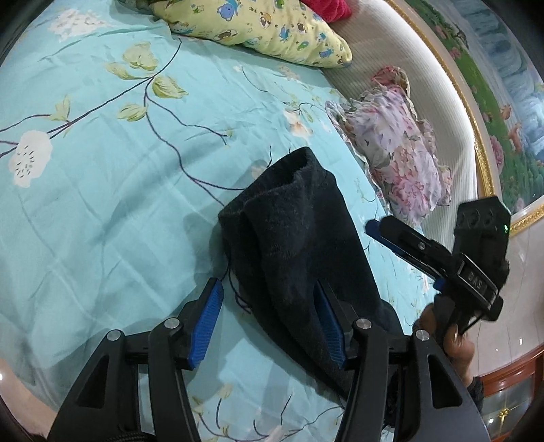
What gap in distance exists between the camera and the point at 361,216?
32.3cm

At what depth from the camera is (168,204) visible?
0.105m

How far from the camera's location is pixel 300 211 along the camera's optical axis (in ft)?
0.376

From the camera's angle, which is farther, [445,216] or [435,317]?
[445,216]

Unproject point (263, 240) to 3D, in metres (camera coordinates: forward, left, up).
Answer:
(0.104, 0.002, -0.006)

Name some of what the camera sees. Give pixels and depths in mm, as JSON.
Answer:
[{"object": "floral bedsheet", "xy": [101, 177], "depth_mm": 79}]

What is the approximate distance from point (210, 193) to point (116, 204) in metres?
0.060

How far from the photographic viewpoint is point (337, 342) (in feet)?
0.244

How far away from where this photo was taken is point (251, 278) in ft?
0.373

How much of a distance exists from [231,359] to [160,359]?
59 mm

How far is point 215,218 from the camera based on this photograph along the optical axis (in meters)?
0.126

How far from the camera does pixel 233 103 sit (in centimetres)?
17.5

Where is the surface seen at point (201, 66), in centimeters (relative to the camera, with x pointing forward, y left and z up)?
(15.7, 6.7, 16.4)

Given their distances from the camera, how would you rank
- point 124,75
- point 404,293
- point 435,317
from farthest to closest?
point 404,293 > point 435,317 > point 124,75

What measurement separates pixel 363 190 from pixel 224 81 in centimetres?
32.1

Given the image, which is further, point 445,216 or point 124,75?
point 445,216

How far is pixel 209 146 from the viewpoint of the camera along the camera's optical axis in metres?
0.137

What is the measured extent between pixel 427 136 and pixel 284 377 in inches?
24.20
